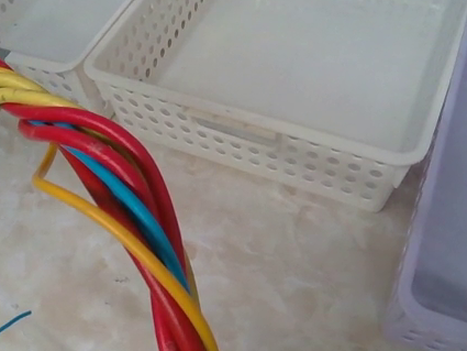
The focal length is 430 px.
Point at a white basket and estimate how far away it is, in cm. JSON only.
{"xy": [304, 79], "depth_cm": 40.6}
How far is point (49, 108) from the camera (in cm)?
7.8
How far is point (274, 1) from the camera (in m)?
0.464
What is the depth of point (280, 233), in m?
0.337
